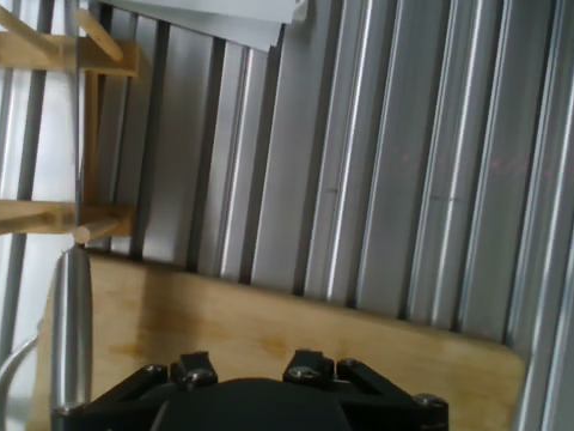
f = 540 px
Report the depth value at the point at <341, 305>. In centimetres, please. I'd estimate 39.2 cm.
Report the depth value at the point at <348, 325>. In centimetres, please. I'd estimate 37.8 cm.
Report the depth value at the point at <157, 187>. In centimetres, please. I'd estimate 37.6 cm.
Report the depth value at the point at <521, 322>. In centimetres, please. I'd estimate 41.1 cm.
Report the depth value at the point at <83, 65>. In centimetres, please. I'd estimate 35.4 cm.
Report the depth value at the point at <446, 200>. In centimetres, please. I'd estimate 40.0 cm.
